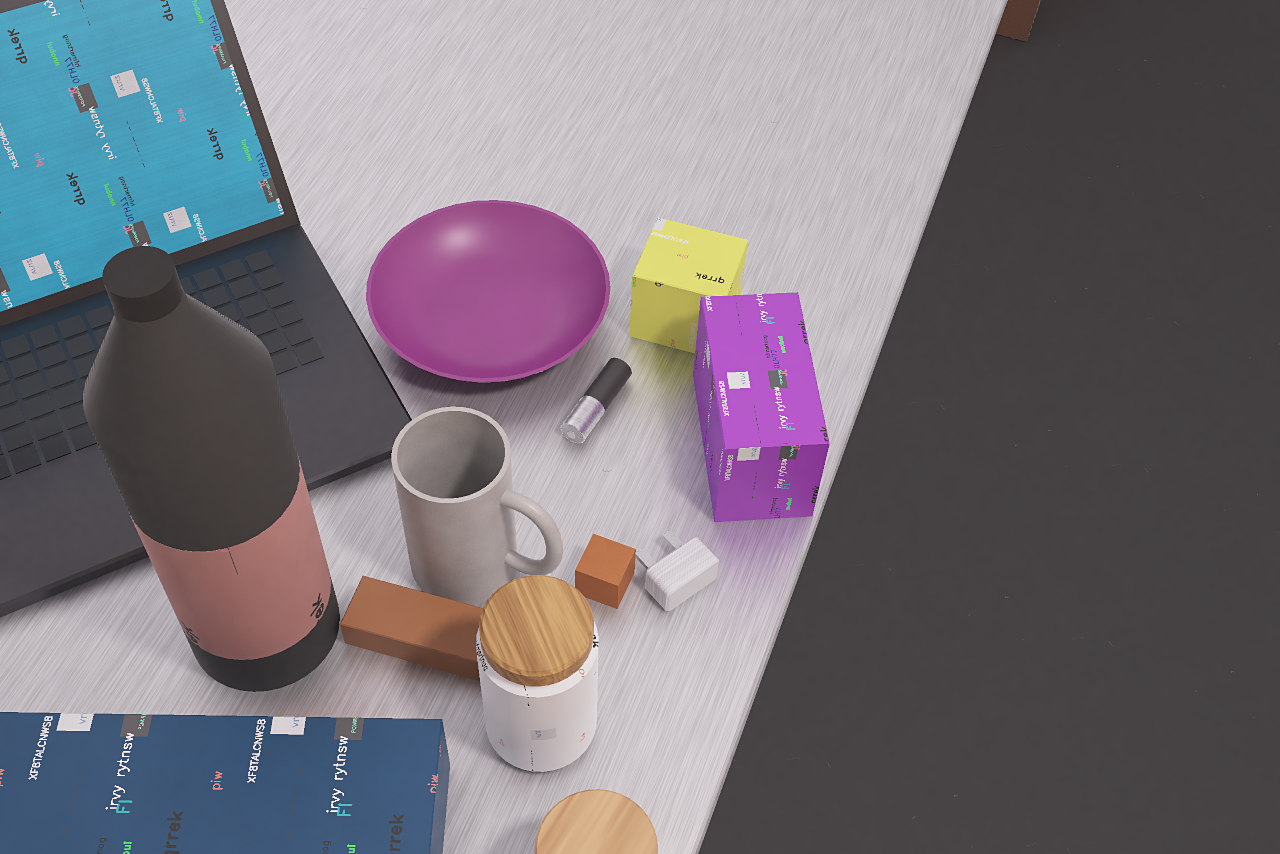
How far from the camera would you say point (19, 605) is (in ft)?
2.825

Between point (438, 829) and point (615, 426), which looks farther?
point (615, 426)

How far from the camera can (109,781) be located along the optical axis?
74.1cm

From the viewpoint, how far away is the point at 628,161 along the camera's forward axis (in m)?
1.115

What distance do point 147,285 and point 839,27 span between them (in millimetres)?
769

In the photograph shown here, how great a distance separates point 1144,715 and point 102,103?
4.201 feet

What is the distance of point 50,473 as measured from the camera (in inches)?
35.86

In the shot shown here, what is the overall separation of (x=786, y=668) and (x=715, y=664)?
829mm

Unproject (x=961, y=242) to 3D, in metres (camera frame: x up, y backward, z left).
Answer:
(0.267, -2.085, -0.465)

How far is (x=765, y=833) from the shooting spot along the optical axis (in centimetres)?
155.0

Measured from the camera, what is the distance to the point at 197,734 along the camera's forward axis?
758 mm

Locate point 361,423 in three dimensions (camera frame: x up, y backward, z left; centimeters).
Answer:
(0.2, -94.2, 18.2)

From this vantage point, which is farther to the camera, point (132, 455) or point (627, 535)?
point (627, 535)

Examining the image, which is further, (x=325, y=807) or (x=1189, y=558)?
(x=1189, y=558)

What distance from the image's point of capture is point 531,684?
72.9cm

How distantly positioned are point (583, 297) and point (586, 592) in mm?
232

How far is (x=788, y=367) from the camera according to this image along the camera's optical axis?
893mm
